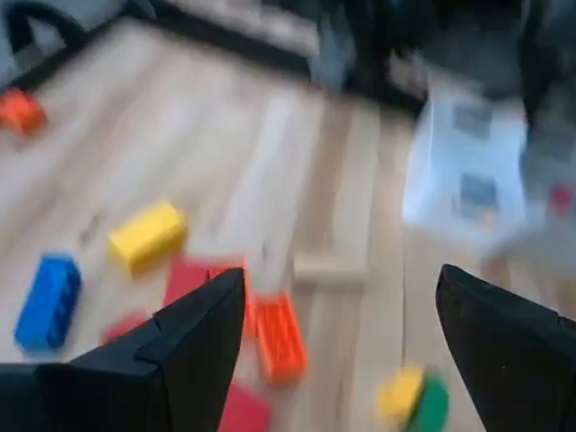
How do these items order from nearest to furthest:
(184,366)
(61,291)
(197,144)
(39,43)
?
(184,366)
(61,291)
(197,144)
(39,43)

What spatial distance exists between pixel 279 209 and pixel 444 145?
0.292 m

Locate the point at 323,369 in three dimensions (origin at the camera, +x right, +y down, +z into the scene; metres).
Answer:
(0.030, 0.128, 0.323)

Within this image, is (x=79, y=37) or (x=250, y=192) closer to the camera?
(x=250, y=192)

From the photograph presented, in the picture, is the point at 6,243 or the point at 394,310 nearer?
the point at 6,243

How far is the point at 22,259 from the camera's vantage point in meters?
0.321

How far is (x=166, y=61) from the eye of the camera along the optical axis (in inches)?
21.63

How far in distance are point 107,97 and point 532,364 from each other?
1.671 feet

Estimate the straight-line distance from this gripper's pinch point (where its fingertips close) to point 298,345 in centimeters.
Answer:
21.7

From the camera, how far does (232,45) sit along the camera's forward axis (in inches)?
23.31

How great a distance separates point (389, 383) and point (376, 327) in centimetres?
5.2

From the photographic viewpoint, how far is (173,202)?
396 millimetres

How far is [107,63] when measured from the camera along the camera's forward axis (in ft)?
1.683

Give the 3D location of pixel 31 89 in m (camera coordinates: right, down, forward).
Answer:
(-0.284, -0.141, 0.441)

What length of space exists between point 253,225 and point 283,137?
0.510 feet

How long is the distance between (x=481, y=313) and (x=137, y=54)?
577 millimetres

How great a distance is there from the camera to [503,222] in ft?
1.315

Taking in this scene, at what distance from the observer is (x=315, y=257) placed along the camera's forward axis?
0.377m

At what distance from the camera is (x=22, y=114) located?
0.395 m

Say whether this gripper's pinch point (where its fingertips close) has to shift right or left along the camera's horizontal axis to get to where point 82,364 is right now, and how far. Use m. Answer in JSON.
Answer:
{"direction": "left", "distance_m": 0.046}

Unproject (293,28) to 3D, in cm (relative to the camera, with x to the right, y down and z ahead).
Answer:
(1.1, -34.4, 71.2)

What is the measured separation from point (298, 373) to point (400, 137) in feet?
1.311

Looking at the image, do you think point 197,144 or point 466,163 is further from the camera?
point 466,163

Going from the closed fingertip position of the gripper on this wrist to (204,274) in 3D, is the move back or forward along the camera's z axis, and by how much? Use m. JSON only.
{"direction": "forward", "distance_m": 0.211}

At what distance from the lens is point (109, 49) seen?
533 mm

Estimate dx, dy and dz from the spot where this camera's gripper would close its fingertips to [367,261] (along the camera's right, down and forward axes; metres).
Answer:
(0.070, 0.028, 0.300)

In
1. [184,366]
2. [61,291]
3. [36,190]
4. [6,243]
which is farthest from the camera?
[36,190]
